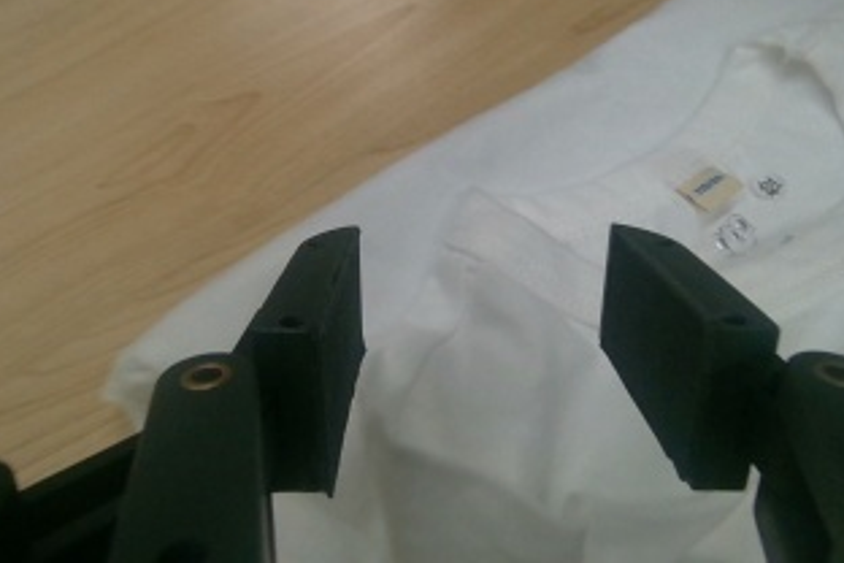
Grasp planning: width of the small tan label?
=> 13 mm.
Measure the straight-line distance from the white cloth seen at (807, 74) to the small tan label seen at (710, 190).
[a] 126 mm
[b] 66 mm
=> [b] 66 mm
